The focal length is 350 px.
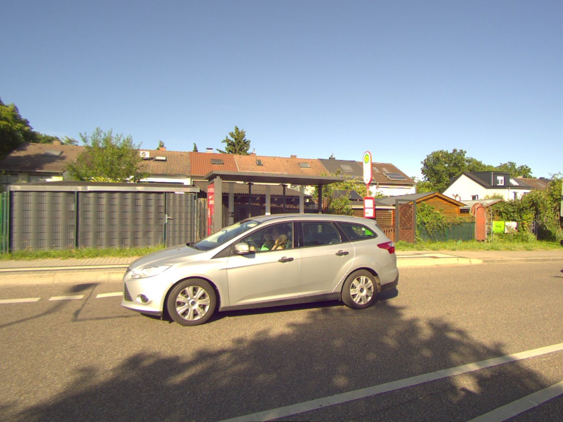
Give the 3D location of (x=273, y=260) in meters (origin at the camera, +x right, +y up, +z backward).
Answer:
(-0.12, -0.69, -4.98)

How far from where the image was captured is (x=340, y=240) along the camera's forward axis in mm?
5527

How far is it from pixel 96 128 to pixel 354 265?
2215cm

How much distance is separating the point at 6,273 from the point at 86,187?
417 centimetres

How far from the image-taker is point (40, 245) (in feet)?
32.0

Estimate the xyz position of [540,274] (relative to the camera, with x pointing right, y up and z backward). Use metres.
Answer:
(6.51, -1.52, -8.64)

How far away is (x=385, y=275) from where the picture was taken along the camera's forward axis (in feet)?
18.8

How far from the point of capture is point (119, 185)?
10.8m

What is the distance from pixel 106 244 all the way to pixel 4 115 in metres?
32.8

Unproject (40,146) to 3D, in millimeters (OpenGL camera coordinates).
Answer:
(-22642, 5802, -32794)

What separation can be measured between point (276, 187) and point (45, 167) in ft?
77.6

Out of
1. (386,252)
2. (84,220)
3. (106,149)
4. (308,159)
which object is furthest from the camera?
(308,159)

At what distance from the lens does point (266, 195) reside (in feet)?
37.9

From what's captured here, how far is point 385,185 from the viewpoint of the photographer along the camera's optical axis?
3931 centimetres

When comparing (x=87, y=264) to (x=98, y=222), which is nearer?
(x=87, y=264)

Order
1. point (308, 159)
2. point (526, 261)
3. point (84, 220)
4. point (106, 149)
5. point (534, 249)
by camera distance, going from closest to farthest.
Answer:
point (84, 220) → point (526, 261) → point (534, 249) → point (106, 149) → point (308, 159)

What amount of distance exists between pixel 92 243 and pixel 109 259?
2.19 meters

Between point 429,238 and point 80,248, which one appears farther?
point 429,238

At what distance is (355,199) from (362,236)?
1018 cm

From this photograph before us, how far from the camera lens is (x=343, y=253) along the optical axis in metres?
5.42

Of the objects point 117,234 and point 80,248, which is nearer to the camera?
point 80,248

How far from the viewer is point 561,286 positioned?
24.0 feet

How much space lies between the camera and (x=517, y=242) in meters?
15.7
